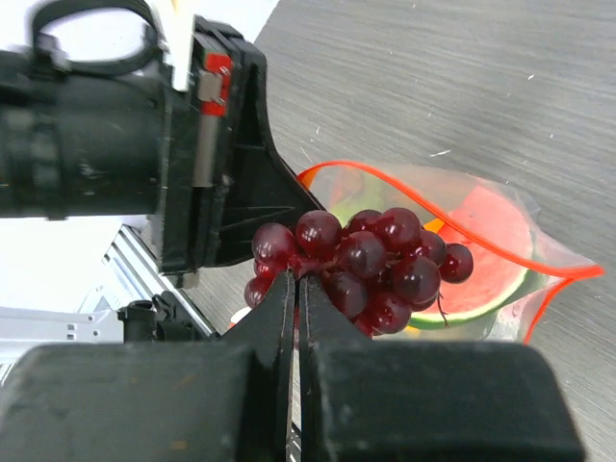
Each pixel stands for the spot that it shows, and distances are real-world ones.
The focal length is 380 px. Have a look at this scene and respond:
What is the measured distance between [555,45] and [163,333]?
600 mm

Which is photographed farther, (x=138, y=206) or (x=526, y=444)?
(x=138, y=206)

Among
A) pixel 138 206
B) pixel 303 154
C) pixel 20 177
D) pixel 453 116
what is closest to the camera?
pixel 20 177

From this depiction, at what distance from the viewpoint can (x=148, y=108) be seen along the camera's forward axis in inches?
5.29

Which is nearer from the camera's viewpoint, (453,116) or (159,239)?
(159,239)

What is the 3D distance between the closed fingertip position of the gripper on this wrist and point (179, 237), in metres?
0.050

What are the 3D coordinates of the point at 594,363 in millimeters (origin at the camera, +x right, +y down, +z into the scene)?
(256, 112, 329)

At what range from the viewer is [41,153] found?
0.122m

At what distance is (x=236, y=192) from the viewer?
0.578 ft

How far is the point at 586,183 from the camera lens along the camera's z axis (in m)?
0.362

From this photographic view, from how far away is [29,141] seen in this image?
0.391 feet

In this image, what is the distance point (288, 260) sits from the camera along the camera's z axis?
143mm

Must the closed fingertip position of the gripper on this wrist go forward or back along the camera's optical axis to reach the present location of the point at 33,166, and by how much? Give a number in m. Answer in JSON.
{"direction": "back", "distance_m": 0.028}

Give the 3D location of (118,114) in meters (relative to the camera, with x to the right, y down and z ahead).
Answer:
(-0.063, -0.042, 0.129)

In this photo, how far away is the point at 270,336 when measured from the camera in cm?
8.4

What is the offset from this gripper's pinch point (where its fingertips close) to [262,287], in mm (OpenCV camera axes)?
(-14, 3, 0)

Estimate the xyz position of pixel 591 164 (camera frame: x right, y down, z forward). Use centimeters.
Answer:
(28.1, -6.9, 36.4)

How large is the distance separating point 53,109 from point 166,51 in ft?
0.135

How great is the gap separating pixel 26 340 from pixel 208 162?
35.9 centimetres

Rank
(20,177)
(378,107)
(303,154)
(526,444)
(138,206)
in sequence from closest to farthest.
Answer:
1. (526,444)
2. (20,177)
3. (138,206)
4. (378,107)
5. (303,154)

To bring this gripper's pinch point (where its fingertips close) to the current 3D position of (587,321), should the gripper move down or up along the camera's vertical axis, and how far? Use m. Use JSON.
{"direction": "down", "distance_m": 0.060}

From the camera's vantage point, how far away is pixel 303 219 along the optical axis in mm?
146

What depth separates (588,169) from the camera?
0.364m

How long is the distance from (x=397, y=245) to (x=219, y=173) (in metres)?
0.076

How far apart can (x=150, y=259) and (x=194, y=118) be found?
2.056 ft

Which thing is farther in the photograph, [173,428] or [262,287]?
[262,287]

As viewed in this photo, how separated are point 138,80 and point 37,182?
50mm
